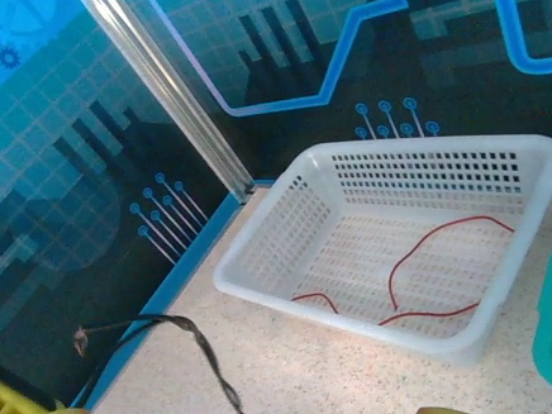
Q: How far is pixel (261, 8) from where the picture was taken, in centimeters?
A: 66.1
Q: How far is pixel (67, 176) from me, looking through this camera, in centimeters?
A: 76.3
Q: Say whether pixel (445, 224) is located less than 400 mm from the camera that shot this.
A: nope
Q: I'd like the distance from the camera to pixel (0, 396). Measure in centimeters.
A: 17.4
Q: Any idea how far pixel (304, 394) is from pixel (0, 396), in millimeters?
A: 436
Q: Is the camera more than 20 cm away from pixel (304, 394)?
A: yep
